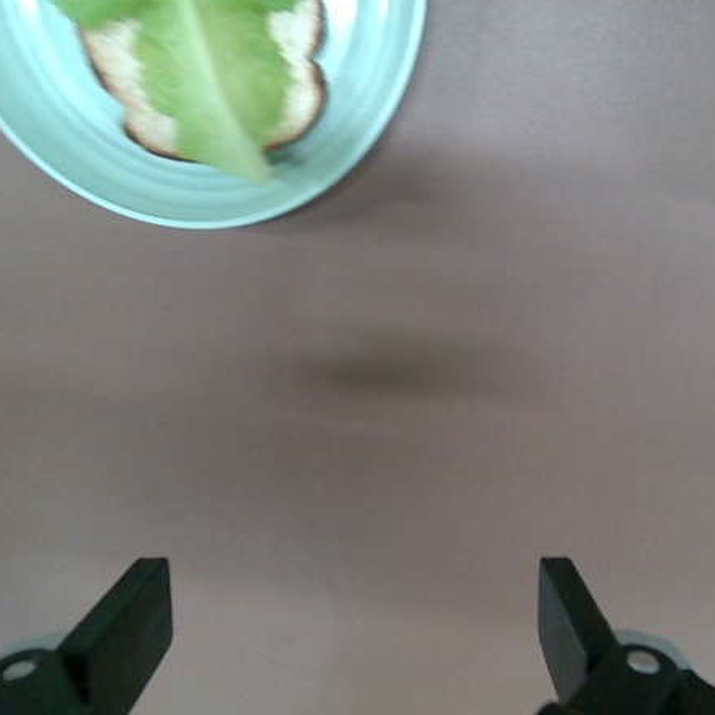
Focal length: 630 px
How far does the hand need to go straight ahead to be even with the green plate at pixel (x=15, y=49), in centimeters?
roughly 11.8 centimeters
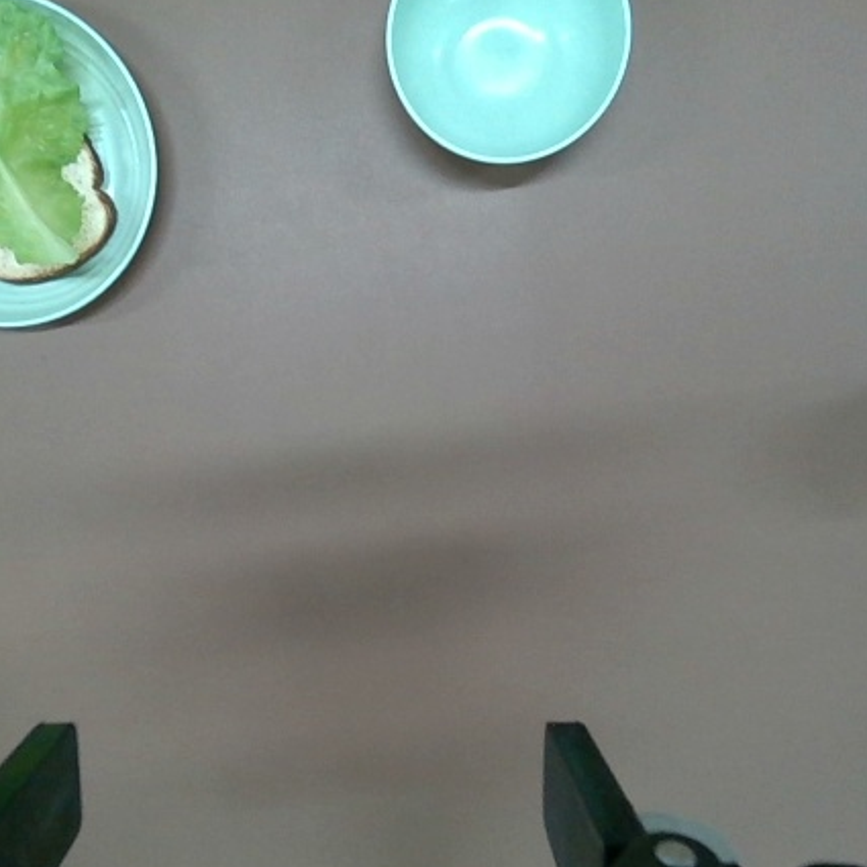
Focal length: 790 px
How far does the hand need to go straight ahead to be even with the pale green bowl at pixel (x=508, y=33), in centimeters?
roughly 33.5 centimeters
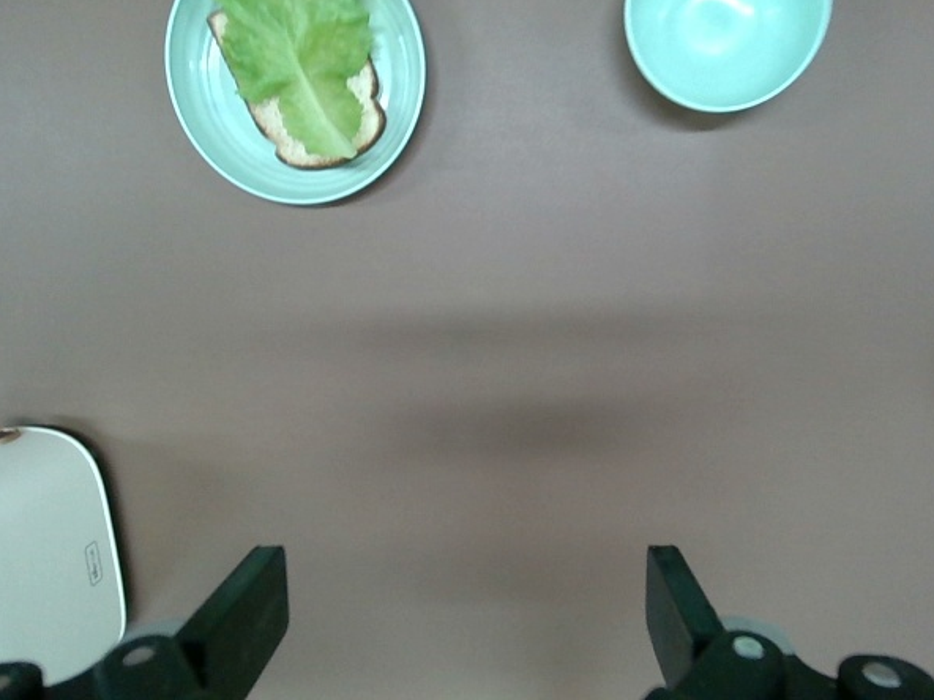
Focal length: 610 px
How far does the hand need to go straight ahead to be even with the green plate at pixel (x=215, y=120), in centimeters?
roughly 33.4 centimeters
